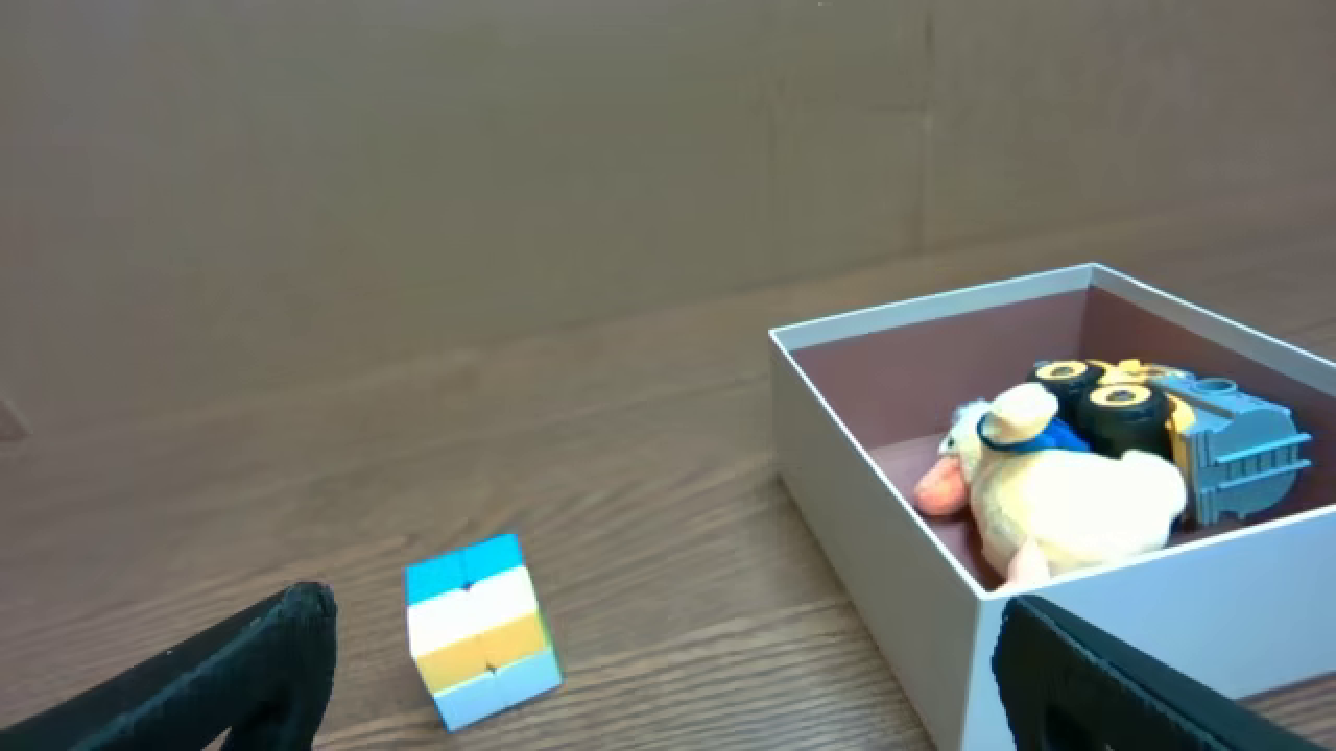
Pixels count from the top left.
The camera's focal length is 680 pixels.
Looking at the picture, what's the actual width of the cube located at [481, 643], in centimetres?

4.8 cm

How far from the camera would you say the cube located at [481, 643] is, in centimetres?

25.9 cm

